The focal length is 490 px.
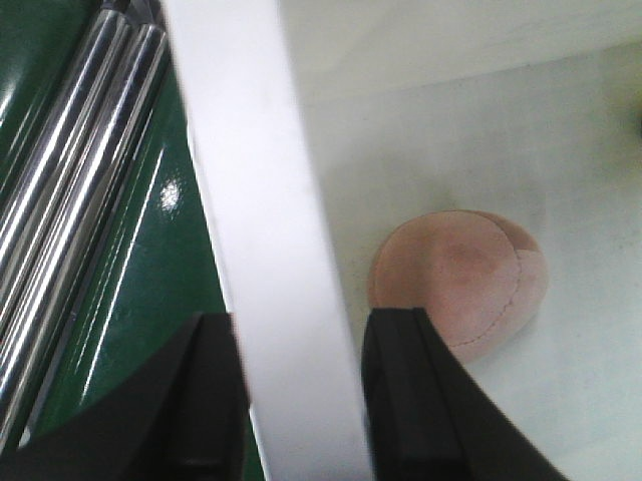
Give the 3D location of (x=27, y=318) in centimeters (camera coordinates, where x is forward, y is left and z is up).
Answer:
(35.4, 19.7, -7.0)

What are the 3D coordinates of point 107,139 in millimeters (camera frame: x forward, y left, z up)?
(420, 168, 67)

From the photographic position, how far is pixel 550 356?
301 mm

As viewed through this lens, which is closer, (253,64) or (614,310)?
(253,64)

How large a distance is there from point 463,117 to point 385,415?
26.6 cm

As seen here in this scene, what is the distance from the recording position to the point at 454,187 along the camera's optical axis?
0.307 m

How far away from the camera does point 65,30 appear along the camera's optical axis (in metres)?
0.455

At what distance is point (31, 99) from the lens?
42.9cm

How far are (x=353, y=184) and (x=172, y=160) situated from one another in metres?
0.192

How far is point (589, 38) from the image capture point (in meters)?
0.290

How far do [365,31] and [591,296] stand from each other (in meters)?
0.229

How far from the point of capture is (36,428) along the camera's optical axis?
0.347 m

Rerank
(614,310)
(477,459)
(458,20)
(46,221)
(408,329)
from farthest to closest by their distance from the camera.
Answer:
(46,221), (614,310), (458,20), (408,329), (477,459)

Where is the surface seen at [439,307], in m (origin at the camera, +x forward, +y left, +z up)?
(0.236, -0.064, -0.042)

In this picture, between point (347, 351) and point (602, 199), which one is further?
point (602, 199)

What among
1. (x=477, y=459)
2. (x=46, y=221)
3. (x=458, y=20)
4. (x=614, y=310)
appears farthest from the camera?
(x=46, y=221)

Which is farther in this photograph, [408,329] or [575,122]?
[575,122]

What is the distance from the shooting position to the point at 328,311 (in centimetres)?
7.7

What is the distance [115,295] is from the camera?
0.378m

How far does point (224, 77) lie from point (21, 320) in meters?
0.345

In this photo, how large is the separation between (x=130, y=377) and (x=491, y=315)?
195 millimetres

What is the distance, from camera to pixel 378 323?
96mm

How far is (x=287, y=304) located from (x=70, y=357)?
34.5cm
